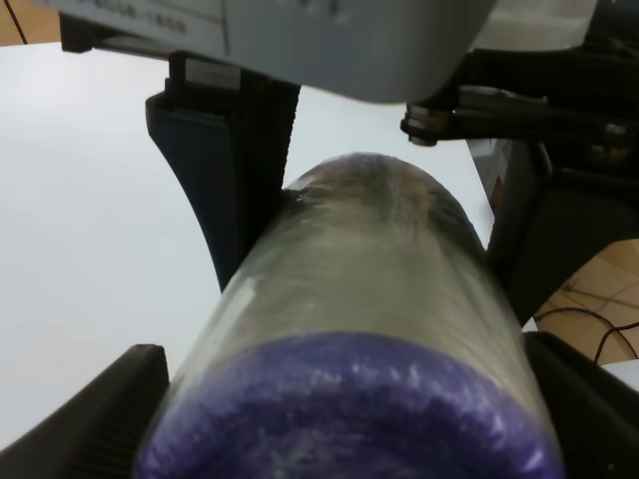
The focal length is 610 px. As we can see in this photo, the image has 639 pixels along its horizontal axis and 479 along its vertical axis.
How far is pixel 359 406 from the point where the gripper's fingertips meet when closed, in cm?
4.4

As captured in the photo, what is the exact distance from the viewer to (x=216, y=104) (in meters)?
0.112

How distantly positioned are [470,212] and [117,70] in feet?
1.267

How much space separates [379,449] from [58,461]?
3.9 cm

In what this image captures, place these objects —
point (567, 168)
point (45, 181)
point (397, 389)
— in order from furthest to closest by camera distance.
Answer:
point (45, 181) > point (567, 168) > point (397, 389)

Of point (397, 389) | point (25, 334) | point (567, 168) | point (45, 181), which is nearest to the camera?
point (397, 389)

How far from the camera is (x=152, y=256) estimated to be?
48.4 centimetres

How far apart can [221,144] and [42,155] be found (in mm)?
504

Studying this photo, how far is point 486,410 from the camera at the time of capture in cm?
7.8

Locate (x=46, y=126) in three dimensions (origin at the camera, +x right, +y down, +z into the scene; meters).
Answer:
(-0.260, -0.108, 0.579)

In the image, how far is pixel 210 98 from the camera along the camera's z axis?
0.112 m

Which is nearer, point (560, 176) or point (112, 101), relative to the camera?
point (560, 176)

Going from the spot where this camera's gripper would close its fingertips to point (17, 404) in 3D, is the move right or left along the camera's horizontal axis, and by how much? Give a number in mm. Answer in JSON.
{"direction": "left", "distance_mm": 207}

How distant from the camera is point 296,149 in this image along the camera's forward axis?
0.558m

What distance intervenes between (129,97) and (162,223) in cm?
17.1

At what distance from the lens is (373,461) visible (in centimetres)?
8.0

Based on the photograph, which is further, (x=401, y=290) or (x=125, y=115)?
(x=125, y=115)

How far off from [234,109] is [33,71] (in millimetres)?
609

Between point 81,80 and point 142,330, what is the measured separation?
0.309 meters

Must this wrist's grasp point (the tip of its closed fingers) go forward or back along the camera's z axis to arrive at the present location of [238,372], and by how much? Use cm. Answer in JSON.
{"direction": "back", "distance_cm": 4.0}

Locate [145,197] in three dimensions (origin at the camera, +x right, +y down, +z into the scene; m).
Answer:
(-0.152, -0.038, 0.523)

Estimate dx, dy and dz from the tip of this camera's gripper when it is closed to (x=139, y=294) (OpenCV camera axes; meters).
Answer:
(-0.142, 0.013, 0.343)

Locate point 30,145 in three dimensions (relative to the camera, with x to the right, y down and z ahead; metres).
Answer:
(-0.268, -0.088, 0.564)

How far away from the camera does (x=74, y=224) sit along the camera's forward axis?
50.6 cm

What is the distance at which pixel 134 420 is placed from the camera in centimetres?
9.0

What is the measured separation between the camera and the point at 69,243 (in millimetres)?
494

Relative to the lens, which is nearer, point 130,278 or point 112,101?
point 130,278
